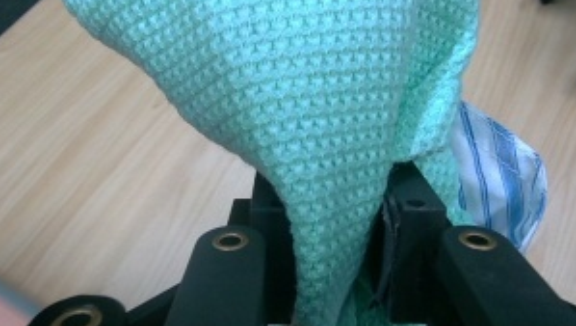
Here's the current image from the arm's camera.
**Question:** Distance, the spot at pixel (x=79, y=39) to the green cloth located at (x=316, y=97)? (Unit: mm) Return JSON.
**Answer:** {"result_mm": 371}

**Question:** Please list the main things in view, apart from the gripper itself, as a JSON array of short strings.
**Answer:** ["textured cloth", "striped fabric", "wood-grain surface"]

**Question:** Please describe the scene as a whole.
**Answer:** A gripper at the bottom of the view has a mint-green, textured cloth bunched between its jaws. A piece of blue and white striped fabric is visible to the right of the cloth. The background is a light surface with a wood-grain appearance.

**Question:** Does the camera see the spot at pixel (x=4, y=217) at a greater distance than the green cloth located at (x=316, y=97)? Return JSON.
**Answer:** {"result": true}

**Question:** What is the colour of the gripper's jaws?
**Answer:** The gripper's jaws are black.

